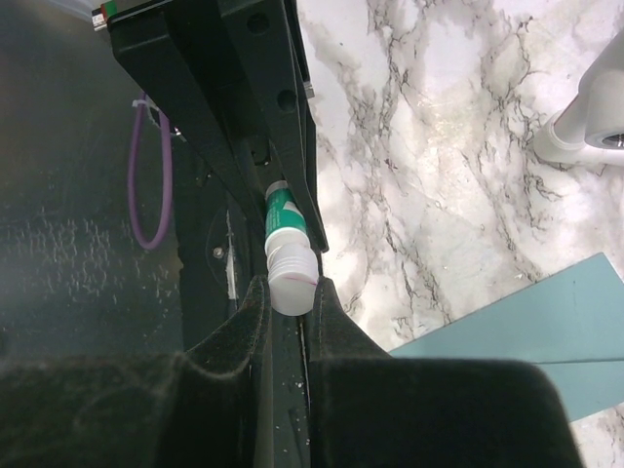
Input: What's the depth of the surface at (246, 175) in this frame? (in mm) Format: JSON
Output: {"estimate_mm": 178}
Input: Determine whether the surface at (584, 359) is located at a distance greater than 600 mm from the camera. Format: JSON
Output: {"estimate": false}
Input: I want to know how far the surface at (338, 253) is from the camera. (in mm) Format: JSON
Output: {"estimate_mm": 369}
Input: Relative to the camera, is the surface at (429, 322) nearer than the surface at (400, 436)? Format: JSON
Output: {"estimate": false}
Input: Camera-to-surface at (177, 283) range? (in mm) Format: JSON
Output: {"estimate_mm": 402}
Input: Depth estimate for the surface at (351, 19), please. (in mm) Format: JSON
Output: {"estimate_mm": 390}
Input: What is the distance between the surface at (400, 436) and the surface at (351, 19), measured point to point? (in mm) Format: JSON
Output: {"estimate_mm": 434}
